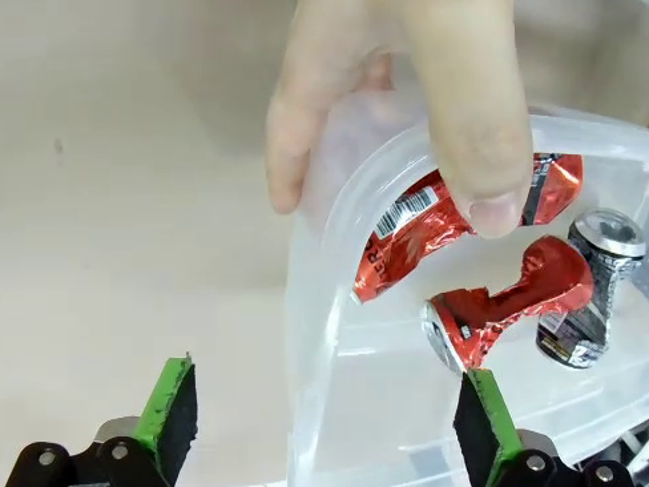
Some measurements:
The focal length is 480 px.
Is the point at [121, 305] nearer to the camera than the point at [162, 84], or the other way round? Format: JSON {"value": "point at [162, 84]"}
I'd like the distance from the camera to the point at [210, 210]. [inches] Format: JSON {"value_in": 13.1}
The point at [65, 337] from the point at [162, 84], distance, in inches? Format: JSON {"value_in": 8.6}
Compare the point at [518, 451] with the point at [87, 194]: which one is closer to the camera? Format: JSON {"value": "point at [518, 451]"}
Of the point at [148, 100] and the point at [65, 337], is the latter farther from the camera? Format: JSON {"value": true}
